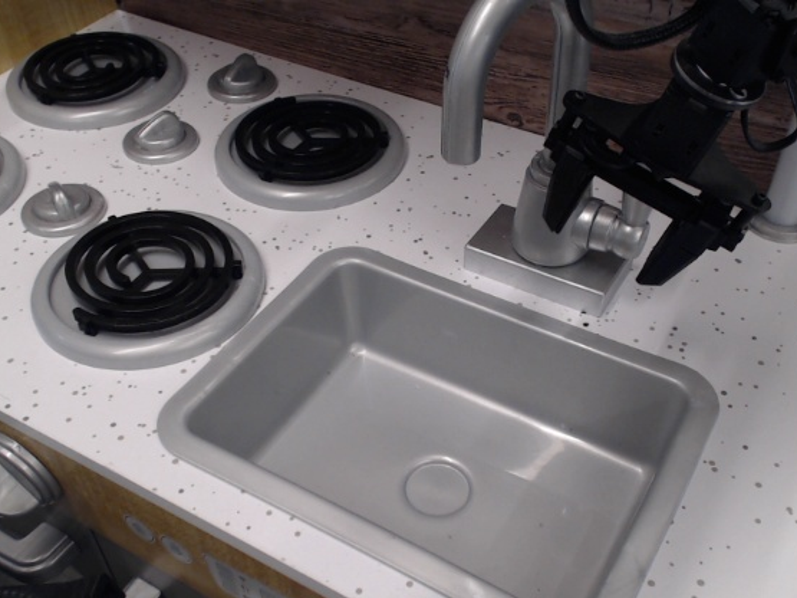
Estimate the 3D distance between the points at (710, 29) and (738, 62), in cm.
1.8
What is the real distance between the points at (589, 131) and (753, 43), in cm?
8.8
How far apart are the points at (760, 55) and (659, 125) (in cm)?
5.1
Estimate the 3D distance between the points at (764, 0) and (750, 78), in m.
0.03
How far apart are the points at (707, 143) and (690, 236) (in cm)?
4.7
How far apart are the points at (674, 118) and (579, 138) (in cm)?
4.7
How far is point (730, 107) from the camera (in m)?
0.35
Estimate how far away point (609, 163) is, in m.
0.40
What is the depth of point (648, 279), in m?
0.43
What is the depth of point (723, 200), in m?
0.40
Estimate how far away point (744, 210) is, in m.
0.39
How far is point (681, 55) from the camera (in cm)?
35.1
